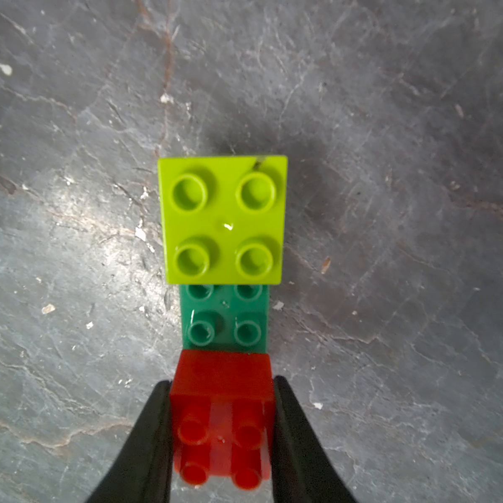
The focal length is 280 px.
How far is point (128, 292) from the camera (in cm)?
12.1
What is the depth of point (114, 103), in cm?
10.1
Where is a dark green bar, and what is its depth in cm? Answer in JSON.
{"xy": [225, 318], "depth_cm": 9.4}
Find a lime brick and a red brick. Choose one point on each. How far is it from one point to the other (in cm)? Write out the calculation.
Lime brick: pixel (222, 217), depth ≈ 7.8 cm
Red brick: pixel (221, 378), depth ≈ 8.6 cm
Offset in the image plane ≈ 4.5 cm
Depth offset = 8.6 - 7.8 = 0.8 cm
Total distance = sqrt(offset in the image plane^2 + depth offset^2) = sqrt(4.5^2 + 0.8^2) = 4.6 cm
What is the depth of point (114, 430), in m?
0.141
